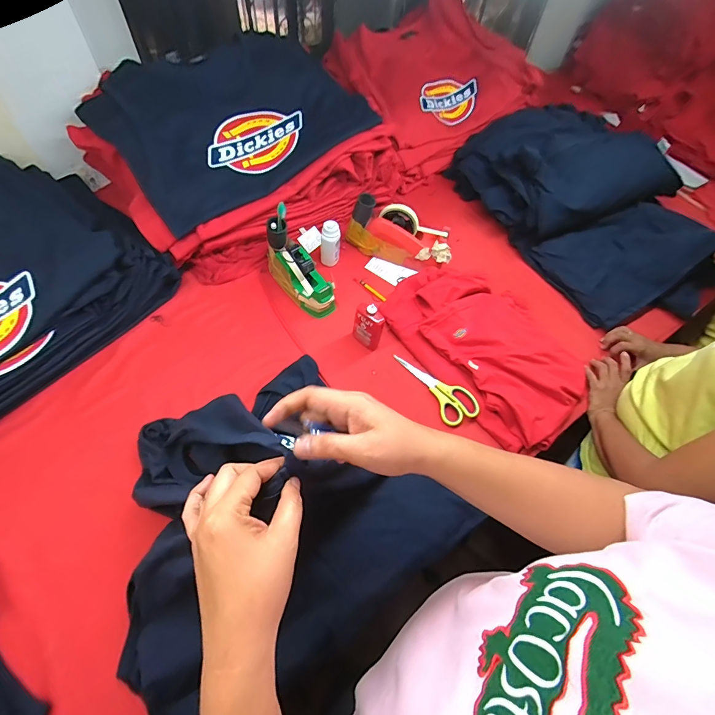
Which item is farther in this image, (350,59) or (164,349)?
(350,59)

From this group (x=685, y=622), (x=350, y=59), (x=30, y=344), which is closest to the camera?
(x=685, y=622)

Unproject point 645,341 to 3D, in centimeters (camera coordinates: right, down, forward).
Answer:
(60.2, -3.4, 76.2)

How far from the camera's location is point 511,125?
93.7cm

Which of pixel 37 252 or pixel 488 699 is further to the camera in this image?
pixel 37 252

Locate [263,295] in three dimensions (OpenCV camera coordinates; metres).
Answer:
(-0.197, -0.131, 0.766)

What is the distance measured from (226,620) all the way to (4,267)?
2.300 feet

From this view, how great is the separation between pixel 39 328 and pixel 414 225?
0.716 meters

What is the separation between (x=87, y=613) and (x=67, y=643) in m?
0.033

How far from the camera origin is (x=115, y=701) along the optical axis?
0.447m

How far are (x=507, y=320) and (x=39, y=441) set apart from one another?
874 mm

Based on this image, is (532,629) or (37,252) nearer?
(532,629)

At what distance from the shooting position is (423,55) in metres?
1.072

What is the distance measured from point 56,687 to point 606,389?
0.968 metres

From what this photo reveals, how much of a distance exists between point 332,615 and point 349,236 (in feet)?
2.378

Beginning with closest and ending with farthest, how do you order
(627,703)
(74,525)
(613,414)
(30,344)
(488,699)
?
(627,703) < (488,699) < (74,525) < (30,344) < (613,414)

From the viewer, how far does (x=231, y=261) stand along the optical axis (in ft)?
2.530

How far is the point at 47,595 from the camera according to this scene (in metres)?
0.500

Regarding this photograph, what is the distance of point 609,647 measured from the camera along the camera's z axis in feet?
0.680

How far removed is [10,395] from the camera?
1.965 feet

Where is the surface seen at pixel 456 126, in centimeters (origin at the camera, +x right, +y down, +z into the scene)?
(26.1, -60.9, 95.9)

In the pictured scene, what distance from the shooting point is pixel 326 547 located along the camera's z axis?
0.556m

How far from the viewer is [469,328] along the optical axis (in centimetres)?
73.0
